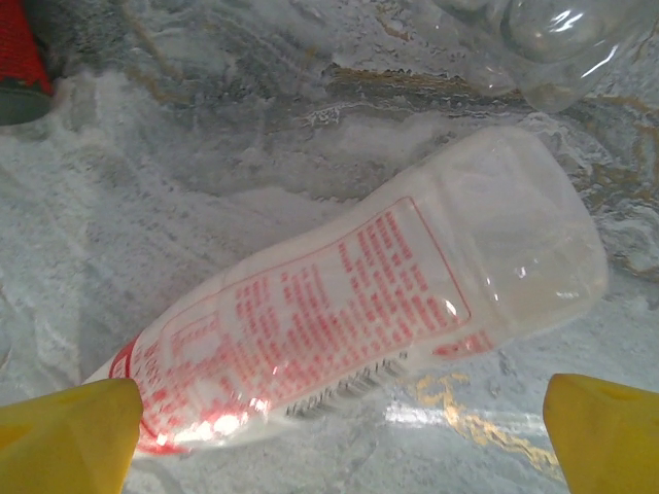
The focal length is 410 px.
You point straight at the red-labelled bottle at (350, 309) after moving 0.003 m to the right and 0.014 m up.
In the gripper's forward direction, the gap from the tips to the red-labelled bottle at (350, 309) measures 0.016 m.
